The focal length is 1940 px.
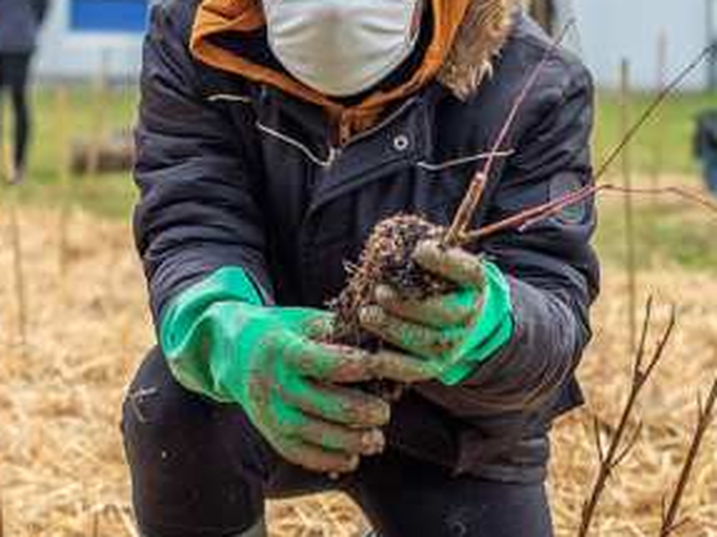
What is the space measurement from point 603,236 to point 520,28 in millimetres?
4314

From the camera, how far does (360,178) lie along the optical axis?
1941mm

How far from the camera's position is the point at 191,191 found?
195cm

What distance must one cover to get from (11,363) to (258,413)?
2450mm

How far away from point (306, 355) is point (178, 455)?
356 millimetres

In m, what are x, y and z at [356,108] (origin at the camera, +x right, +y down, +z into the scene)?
(0.00, -0.16, 1.97)

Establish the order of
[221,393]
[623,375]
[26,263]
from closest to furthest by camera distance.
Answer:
[221,393]
[623,375]
[26,263]

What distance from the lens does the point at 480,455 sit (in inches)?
76.4

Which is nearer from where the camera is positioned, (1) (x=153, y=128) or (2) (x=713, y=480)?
(1) (x=153, y=128)

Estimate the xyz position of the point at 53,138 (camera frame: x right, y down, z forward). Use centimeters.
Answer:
(-180, -77, 1139)

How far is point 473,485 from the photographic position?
1.97 m

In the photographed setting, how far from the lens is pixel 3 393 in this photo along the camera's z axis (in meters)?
3.75

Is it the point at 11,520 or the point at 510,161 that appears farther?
the point at 11,520

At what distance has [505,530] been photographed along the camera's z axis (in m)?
1.97

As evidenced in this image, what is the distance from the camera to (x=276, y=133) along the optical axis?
1.94 meters

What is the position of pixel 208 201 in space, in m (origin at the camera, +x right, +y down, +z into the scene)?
(-0.15, -0.07, 1.96)

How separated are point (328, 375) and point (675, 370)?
2.37 meters

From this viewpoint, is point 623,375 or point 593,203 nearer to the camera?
point 593,203

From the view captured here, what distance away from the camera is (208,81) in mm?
2007

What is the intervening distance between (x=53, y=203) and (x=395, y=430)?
540 cm

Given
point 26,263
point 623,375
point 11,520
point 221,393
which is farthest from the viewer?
point 26,263

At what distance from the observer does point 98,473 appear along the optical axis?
316 centimetres

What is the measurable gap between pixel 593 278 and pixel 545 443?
235 millimetres
